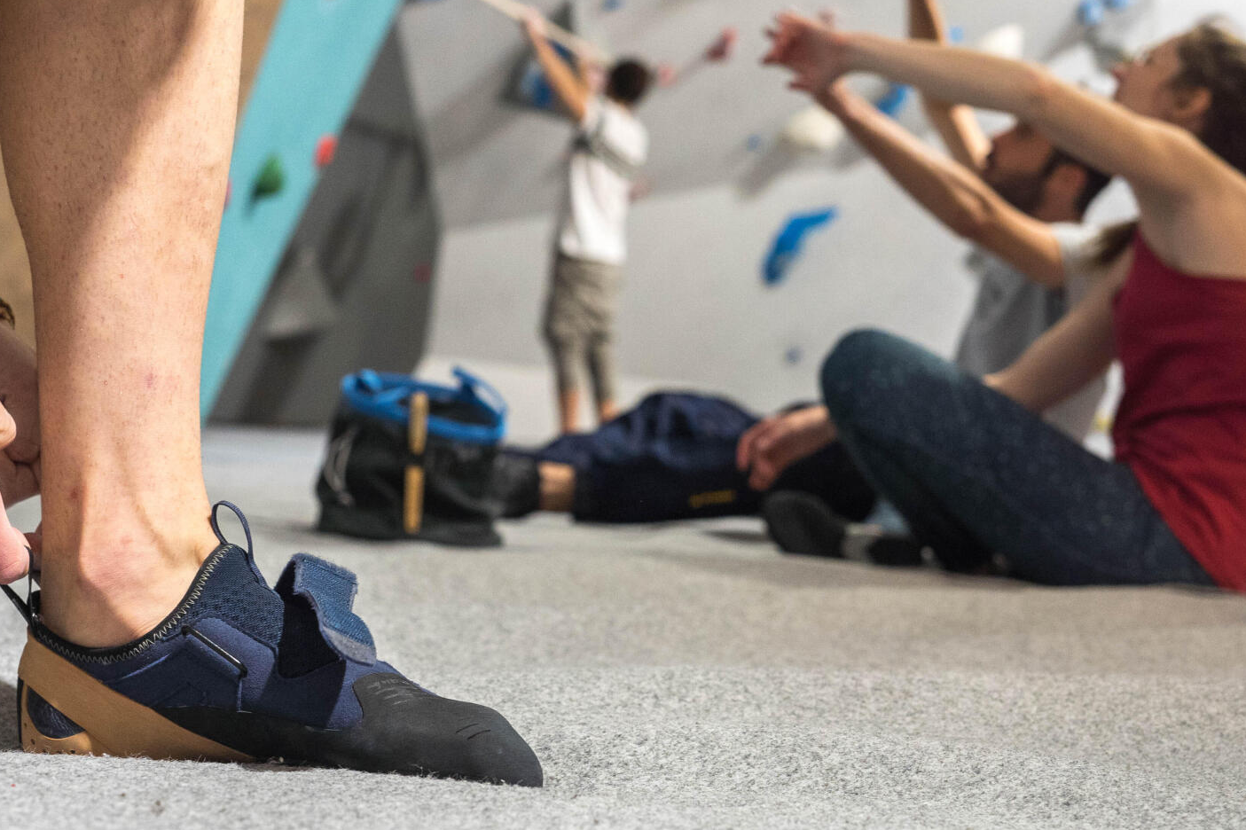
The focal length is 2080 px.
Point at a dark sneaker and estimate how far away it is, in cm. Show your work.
Pixel: (258, 684)
Edges: (23, 655), (531, 751)
Size in pixels = sqrt((531 - 23)^2 + (751 - 655)^2) = 517 px
True size: about 26.0 cm
Distance from the camera = focal length * true size / size in pixels = 2080 * 26.0 / 517 = 104.6 cm
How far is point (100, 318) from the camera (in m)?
1.050
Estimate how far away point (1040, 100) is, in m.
1.556
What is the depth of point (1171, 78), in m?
1.609
